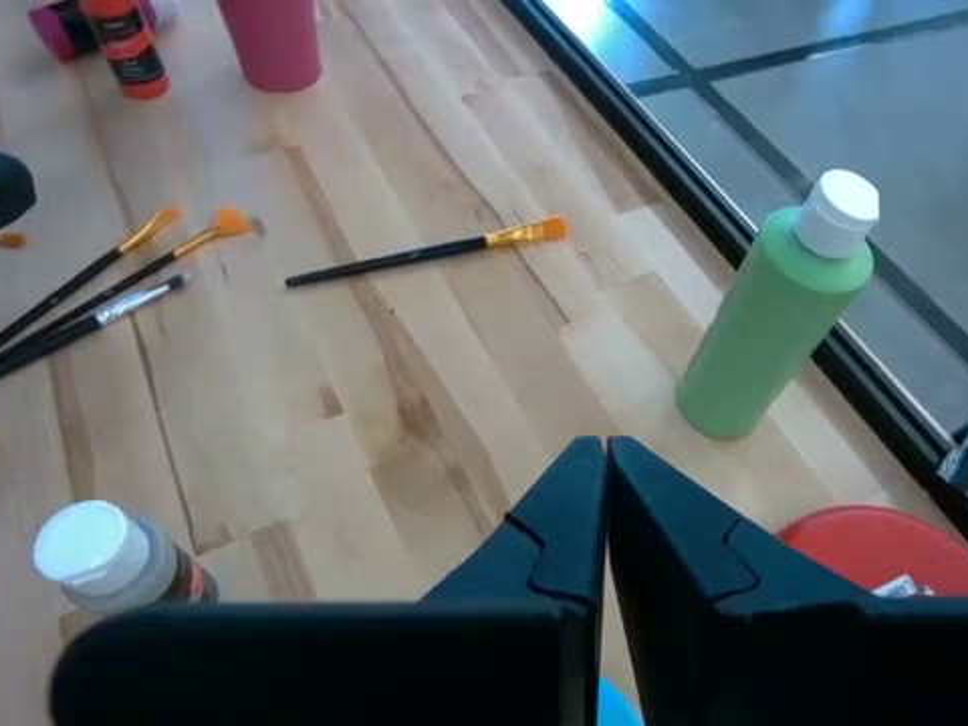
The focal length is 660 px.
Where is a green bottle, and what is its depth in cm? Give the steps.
Position in the image: (773, 313)
Opposite edges: (738, 271), (823, 336)
Span in the image = √((823 − 738)² + (336 − 271)²) = 107 px
Real span ≈ 4.7 cm
Depth = focal length × real span ÷ span in the image = 660 × 4.7 ÷ 107 = 29.0 cm
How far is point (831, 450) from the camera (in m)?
0.379
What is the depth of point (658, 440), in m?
0.370
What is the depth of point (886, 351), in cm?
152.6
